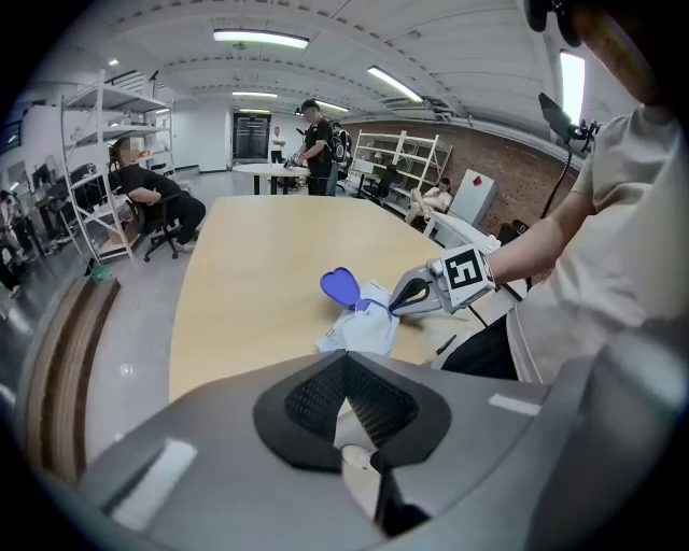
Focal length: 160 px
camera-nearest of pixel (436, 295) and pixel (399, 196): pixel (436, 295)
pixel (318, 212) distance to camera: 76.1 cm
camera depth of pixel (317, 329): 29.6 cm
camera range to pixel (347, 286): 32.0 cm
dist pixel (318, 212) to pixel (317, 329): 62.0 cm
